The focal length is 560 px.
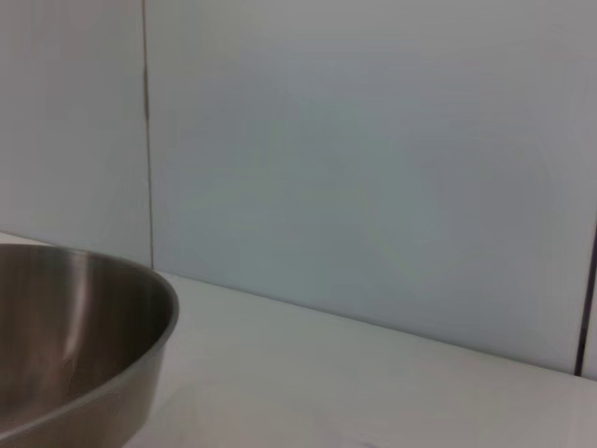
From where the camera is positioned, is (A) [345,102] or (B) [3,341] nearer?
(B) [3,341]

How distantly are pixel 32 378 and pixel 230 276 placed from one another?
0.822 ft

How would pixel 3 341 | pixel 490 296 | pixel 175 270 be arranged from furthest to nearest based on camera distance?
pixel 175 270 > pixel 490 296 > pixel 3 341

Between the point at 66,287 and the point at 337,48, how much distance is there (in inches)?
10.31

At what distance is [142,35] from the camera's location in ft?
1.752

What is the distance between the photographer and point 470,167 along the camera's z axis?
1.332 ft

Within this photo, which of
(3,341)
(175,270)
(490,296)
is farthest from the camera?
(175,270)

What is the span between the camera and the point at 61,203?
647 millimetres

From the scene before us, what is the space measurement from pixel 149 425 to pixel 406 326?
0.224m

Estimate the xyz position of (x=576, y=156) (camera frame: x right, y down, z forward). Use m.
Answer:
(0.176, -0.045, 0.371)

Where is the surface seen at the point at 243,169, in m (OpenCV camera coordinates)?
(-0.055, -0.050, 0.506)

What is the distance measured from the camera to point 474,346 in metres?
0.436

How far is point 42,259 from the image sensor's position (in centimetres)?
31.5

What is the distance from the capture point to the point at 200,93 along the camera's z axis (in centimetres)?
51.3

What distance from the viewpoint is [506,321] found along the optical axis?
418 millimetres

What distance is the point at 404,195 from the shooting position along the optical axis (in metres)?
0.436

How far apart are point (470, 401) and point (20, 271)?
280mm

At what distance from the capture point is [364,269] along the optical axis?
18.43 inches

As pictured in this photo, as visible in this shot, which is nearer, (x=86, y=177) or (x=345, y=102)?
(x=345, y=102)

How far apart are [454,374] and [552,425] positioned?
72mm

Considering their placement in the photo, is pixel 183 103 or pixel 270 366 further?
pixel 183 103

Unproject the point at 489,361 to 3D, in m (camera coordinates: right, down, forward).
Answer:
(0.136, 0.100, 0.419)

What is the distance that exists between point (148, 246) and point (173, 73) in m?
0.180
